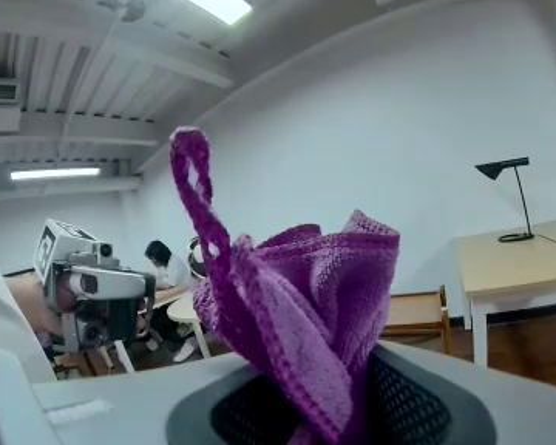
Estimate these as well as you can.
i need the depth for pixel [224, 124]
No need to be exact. That's 263 centimetres.
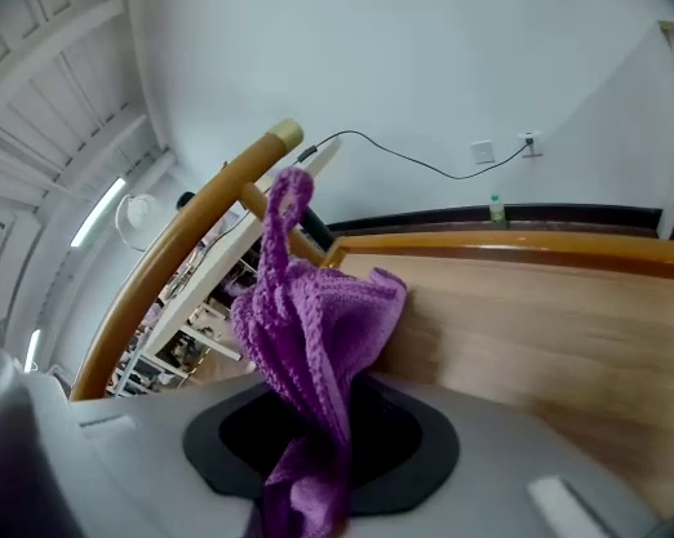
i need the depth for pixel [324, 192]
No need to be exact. That's 141 centimetres.
